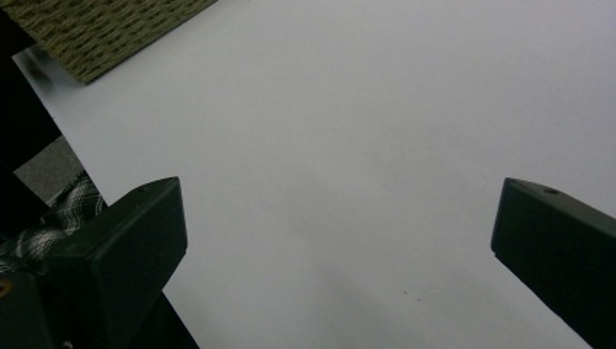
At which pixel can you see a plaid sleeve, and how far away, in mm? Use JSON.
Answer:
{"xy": [44, 218], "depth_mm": 370}

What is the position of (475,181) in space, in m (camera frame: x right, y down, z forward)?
(0.111, 0.005, 0.208)

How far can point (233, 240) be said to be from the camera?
0.222 metres

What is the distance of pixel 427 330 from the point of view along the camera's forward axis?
0.168 m

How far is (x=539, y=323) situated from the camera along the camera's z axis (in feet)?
0.522

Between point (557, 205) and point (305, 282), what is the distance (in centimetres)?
14.8

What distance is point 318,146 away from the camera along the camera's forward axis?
0.251 meters

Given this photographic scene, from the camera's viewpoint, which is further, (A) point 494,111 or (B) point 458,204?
(A) point 494,111

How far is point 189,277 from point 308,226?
88mm

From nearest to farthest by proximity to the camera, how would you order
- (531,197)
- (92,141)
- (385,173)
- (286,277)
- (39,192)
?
(531,197)
(286,277)
(385,173)
(92,141)
(39,192)

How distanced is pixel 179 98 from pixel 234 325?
9.04 inches

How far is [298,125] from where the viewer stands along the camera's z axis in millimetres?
267

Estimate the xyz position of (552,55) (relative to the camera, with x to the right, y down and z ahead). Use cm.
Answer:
(19.6, -9.4, 25.0)

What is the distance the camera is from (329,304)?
18.5 centimetres

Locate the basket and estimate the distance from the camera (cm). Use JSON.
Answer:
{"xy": [109, 28], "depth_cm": 35.4}

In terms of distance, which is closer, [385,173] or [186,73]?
[385,173]

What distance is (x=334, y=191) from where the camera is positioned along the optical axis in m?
0.226

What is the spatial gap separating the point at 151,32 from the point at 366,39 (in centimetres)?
26.2

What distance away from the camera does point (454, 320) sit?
0.168 metres
